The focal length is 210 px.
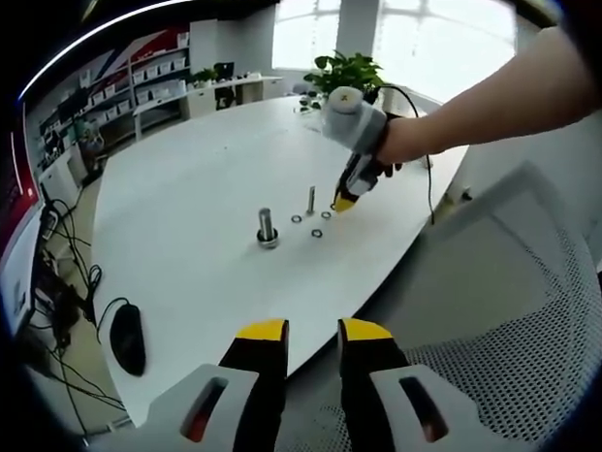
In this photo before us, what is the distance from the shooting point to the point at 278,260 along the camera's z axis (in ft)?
1.048

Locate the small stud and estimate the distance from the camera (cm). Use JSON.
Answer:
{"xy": [311, 199], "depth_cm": 36.8}

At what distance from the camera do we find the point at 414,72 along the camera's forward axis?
1867mm

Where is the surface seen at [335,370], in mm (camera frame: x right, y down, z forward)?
(42, 182, 210)

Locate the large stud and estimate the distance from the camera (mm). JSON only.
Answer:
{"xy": [267, 229], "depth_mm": 310}

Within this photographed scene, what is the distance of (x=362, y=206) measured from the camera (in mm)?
421

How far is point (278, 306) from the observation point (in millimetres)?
267

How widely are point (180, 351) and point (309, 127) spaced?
81.7 centimetres

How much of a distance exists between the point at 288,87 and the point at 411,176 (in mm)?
3965

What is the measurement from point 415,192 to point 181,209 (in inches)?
22.43

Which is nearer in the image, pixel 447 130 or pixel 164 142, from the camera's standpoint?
pixel 447 130

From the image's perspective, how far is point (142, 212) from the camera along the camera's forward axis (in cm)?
39.0

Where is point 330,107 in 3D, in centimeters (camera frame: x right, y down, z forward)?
(3.3, -14.1, 21.3)

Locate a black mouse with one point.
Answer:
(128, 338)

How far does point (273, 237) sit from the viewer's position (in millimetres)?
329

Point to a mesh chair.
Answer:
(530,313)

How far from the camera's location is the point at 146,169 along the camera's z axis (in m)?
0.543

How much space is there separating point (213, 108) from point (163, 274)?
323.2 centimetres

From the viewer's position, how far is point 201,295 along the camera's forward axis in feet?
0.883

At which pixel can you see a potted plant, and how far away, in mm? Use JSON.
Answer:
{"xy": [346, 71], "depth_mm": 794}

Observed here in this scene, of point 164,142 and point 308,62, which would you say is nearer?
point 164,142

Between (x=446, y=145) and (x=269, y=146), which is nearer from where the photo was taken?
(x=446, y=145)
